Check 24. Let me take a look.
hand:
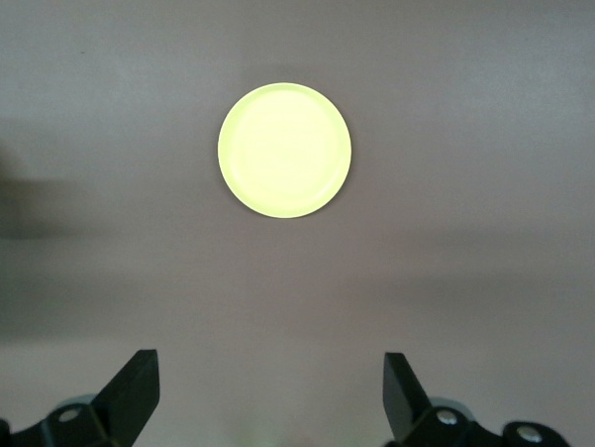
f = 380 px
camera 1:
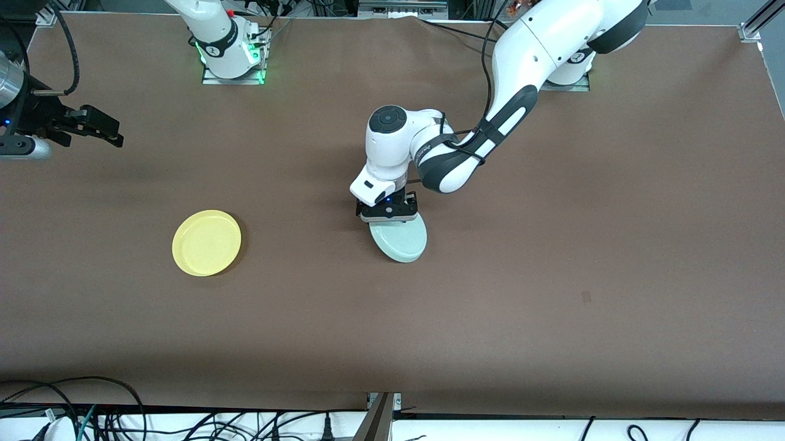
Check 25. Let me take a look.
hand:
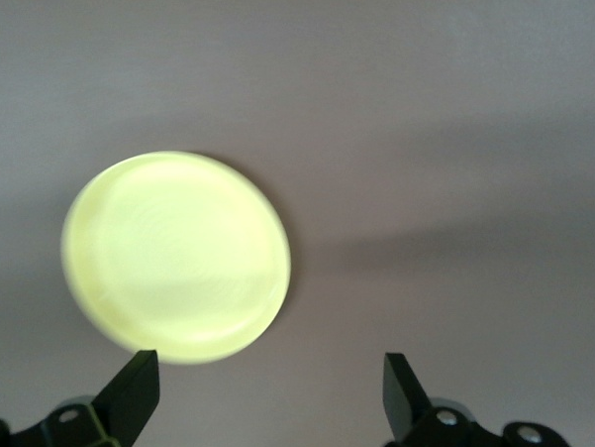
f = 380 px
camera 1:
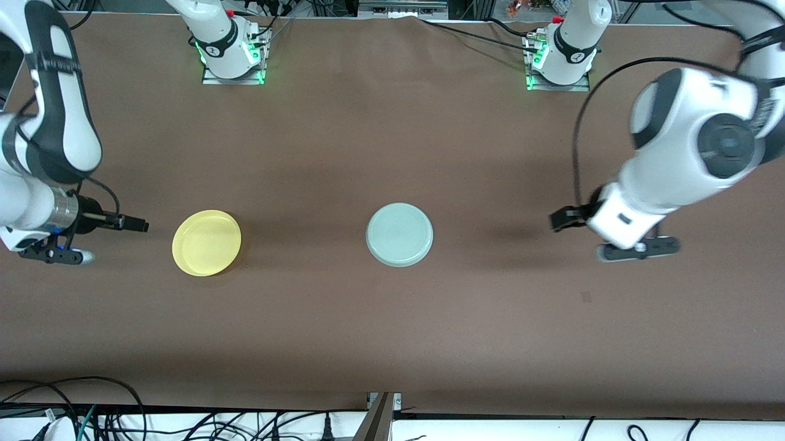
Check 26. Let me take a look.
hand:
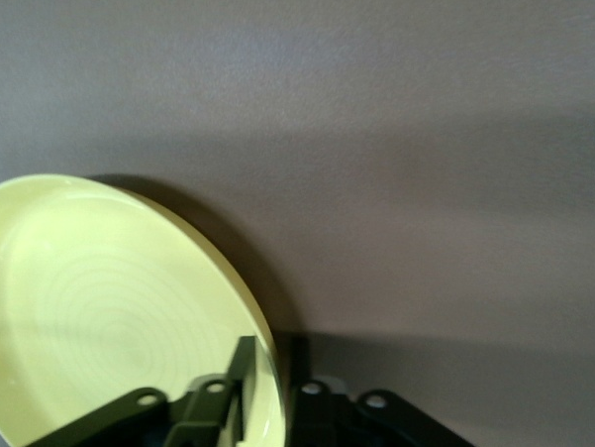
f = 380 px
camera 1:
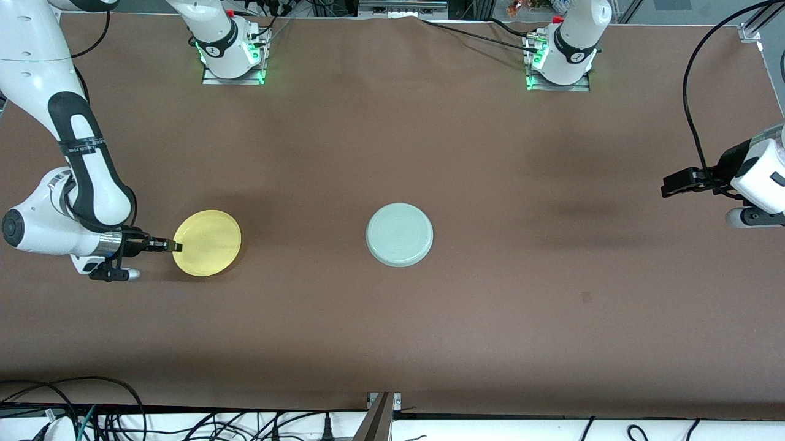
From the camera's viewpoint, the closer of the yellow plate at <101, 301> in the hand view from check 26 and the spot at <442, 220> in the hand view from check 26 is the spot at <442, 220> in the hand view from check 26.
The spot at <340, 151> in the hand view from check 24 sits 53.4 centimeters from the camera.
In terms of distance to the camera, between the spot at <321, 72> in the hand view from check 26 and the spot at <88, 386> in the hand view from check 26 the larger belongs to the spot at <88, 386> in the hand view from check 26.
